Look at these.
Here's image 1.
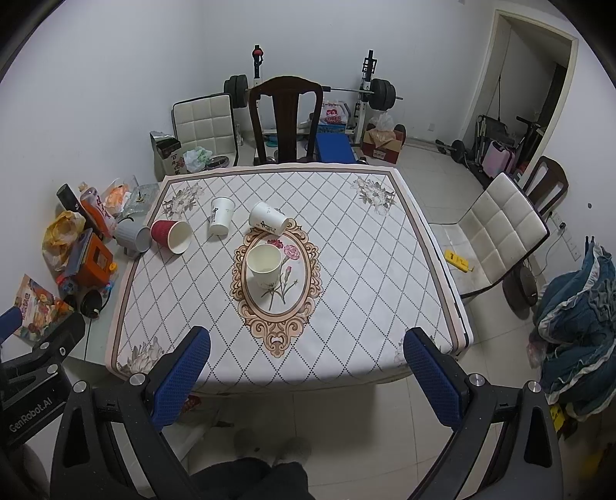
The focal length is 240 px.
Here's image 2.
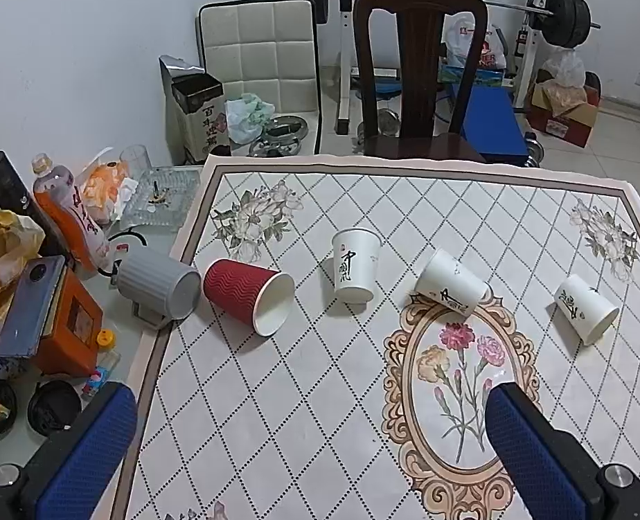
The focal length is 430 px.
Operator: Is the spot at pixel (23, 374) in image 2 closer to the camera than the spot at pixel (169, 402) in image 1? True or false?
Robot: False
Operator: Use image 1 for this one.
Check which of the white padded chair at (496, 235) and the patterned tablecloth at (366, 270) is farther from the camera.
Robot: The white padded chair
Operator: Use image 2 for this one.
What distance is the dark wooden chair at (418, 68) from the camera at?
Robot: ~120.5 cm
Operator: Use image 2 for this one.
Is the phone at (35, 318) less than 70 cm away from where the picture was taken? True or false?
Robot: True
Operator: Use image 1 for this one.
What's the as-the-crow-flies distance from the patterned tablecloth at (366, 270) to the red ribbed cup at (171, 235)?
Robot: ~50.0 cm
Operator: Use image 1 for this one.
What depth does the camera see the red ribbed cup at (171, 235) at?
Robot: ~53.5 cm
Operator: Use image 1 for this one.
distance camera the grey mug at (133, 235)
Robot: ~51.8 cm
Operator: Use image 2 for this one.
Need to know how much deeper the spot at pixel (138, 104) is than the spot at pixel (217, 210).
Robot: ~24.6 cm
